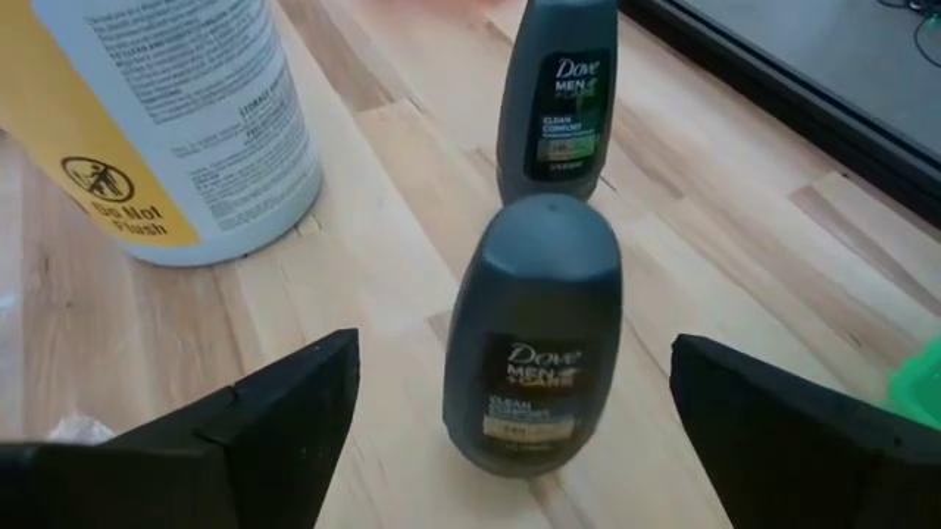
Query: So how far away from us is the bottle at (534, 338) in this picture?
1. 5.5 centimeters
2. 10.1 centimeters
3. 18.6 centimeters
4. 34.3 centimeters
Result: 2. 10.1 centimeters
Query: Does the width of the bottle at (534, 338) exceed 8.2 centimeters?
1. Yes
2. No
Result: 2. No
